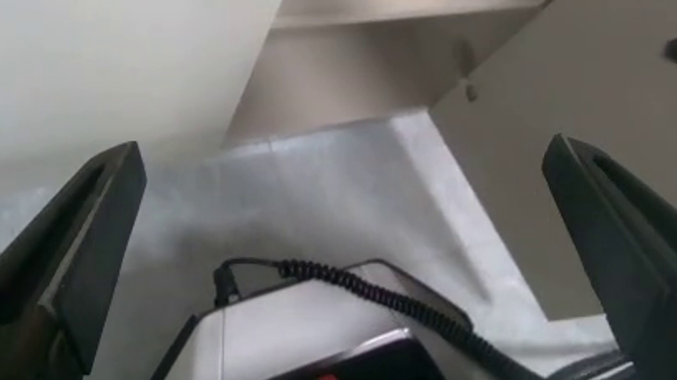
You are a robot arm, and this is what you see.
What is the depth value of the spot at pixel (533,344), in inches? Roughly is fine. It's about 39 inches away.
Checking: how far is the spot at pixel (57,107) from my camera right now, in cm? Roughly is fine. I'd estimate 49 centimeters.
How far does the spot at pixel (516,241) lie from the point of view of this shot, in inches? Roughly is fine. 34 inches from the camera.
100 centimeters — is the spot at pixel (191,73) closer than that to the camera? yes
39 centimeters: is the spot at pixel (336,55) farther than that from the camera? yes
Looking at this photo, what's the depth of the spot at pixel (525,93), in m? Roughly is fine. The spot at pixel (525,93) sits about 0.76 meters away.
